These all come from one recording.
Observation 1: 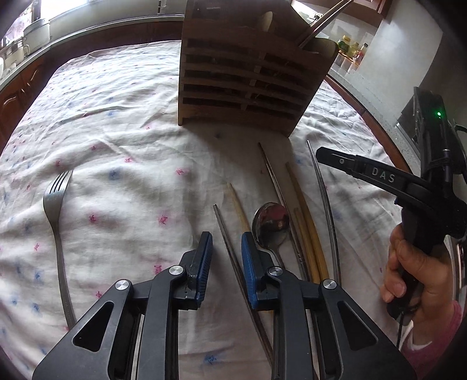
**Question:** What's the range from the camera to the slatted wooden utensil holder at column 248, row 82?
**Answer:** 5.9 inches.

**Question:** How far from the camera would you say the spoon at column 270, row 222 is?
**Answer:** 5.0 inches.

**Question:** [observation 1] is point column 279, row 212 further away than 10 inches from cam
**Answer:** Nope.

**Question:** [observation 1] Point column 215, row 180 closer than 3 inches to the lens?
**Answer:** Nope.

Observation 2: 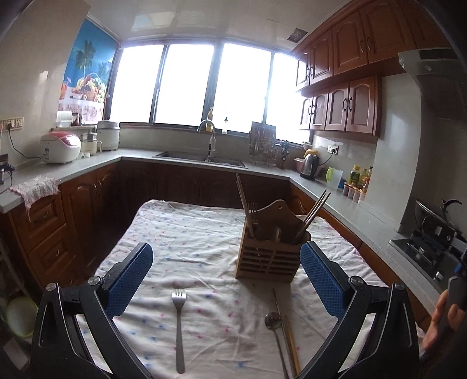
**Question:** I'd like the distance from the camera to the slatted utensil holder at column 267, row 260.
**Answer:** 14.4 inches.

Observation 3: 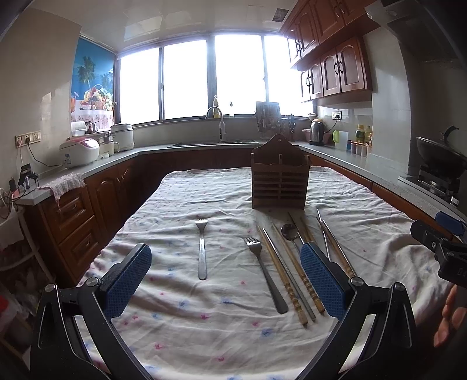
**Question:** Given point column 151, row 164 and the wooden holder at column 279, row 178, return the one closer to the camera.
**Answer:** The wooden holder at column 279, row 178.

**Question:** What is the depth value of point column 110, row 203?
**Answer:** 42.5 inches.

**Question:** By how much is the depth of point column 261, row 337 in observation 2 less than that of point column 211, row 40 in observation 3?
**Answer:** 57.9 inches.

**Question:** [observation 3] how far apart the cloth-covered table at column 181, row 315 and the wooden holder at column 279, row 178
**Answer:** 14.1 inches.

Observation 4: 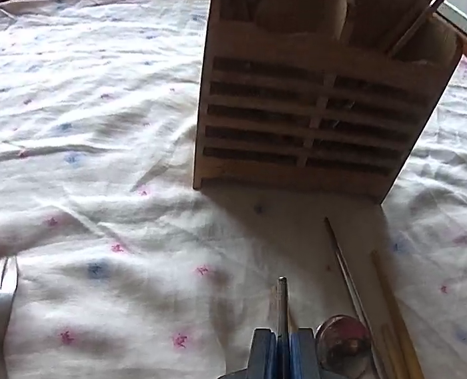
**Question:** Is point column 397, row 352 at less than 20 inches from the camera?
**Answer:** Yep.

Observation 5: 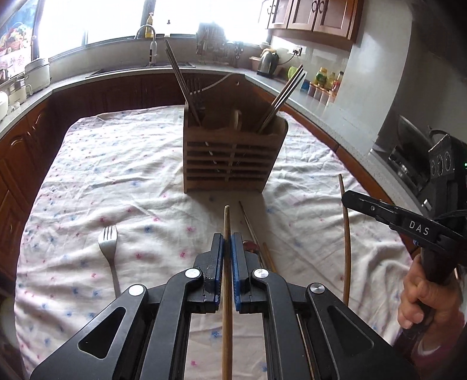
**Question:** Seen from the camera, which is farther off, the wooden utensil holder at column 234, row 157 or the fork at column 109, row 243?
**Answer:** The wooden utensil holder.

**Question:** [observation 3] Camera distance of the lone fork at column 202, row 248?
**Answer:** 12.3 inches.

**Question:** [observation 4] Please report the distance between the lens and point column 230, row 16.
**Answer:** 8.3 inches.

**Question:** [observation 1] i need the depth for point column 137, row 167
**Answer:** 5.6 inches.

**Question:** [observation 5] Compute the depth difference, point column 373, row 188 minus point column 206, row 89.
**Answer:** 8.4 inches.

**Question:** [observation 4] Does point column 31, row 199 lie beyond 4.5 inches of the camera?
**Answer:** Yep.

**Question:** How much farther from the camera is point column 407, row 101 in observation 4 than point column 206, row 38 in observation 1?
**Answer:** 4.9 inches.

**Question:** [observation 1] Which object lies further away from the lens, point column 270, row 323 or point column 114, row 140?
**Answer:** Point column 114, row 140.

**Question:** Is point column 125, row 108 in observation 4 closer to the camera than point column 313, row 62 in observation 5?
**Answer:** Yep.

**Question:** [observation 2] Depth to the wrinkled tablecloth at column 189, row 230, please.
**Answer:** 22.0 inches.

